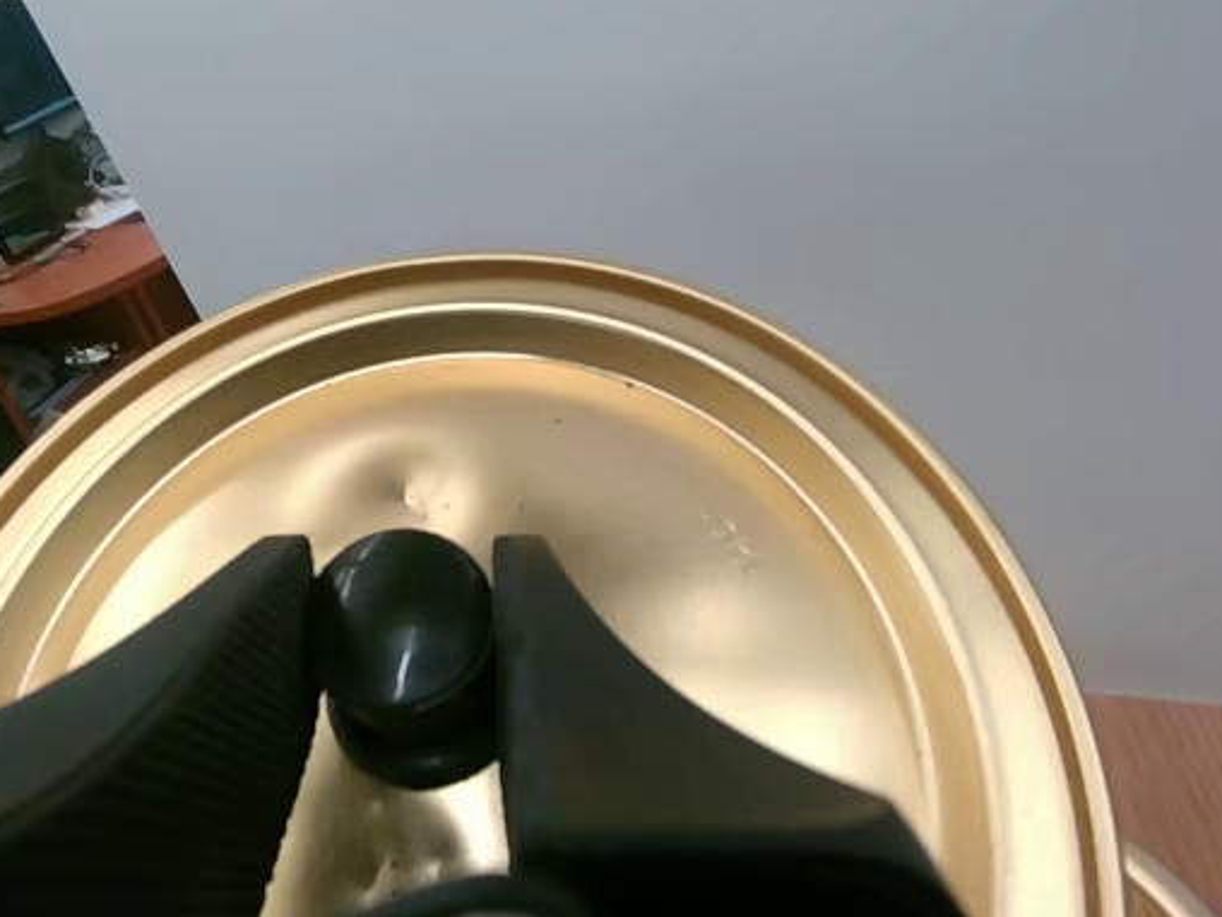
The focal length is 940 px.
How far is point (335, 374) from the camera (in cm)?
18.0
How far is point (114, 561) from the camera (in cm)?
16.3
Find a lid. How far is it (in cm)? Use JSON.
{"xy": [768, 535], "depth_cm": 14.9}
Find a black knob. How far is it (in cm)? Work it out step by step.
Position in the image: (400, 605)
Endpoints: (402, 530), (402, 785)
Apparent span = 785 - 530 = 255 px
Physical span ≈ 3.0 cm
Distance from the camera = focal length * physical span / apparent span = 940 * 3.0 / 255 = 11.1 cm
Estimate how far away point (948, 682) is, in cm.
12.7
